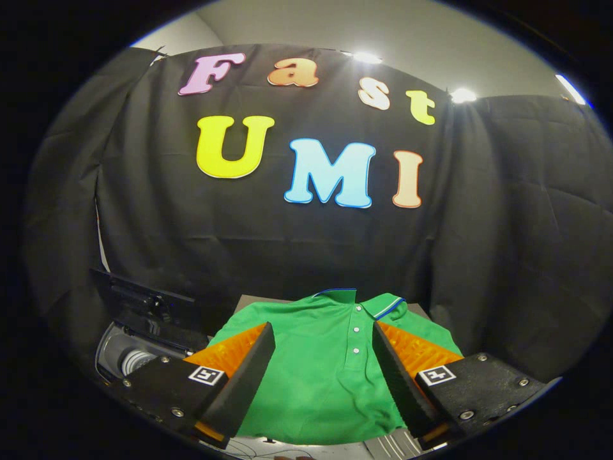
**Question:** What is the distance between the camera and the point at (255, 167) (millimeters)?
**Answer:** Approximately 787 millimeters

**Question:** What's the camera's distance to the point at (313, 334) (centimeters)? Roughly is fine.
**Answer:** Approximately 26 centimeters

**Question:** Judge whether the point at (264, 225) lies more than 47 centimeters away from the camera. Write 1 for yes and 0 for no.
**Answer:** 1

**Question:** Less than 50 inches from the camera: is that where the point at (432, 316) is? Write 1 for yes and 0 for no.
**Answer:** 1

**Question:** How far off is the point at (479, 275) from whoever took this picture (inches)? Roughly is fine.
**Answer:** Approximately 26 inches

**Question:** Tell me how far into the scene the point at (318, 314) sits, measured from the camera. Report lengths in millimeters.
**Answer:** Approximately 298 millimeters

